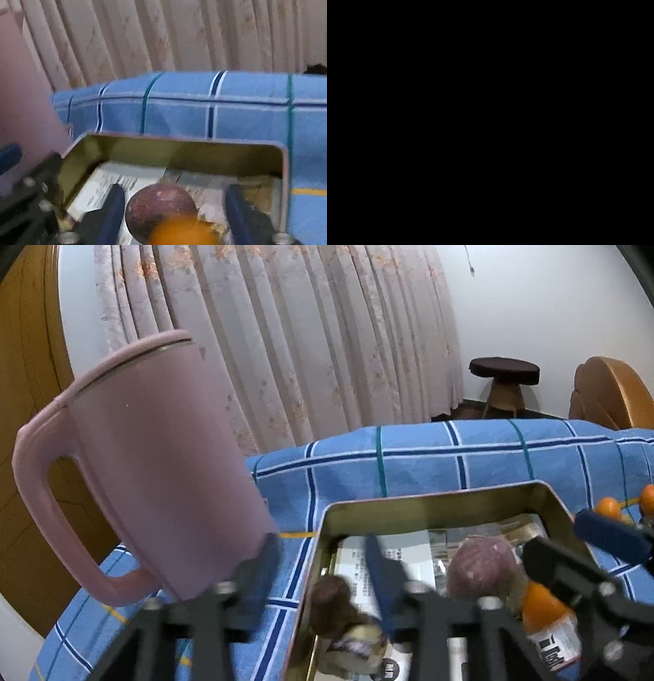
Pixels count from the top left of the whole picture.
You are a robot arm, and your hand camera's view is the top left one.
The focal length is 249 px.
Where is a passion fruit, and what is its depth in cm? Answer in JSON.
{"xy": [161, 205], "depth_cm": 15.3}
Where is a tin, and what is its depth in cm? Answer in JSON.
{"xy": [284, 171], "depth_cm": 15.6}
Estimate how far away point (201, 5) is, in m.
1.018
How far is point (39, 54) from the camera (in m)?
0.733
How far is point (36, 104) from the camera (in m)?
0.259
